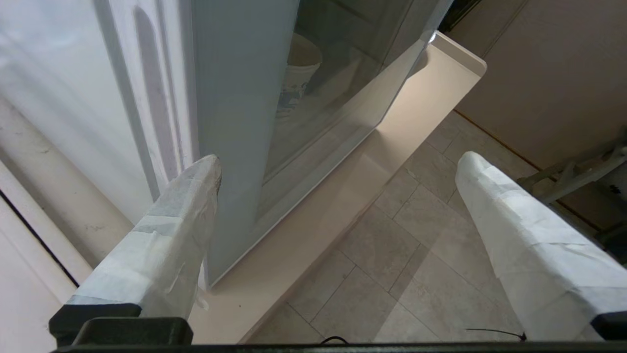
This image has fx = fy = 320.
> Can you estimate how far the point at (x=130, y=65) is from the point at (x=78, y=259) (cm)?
Straight line: 26.9 centimetres.
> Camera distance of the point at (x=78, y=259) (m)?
Somewhere near 0.310 metres.
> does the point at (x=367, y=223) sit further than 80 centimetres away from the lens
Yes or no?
Yes
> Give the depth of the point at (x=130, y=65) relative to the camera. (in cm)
Around 12.9 centimetres.
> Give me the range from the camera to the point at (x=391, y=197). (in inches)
67.2 inches.
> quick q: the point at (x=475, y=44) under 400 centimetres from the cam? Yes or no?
Yes
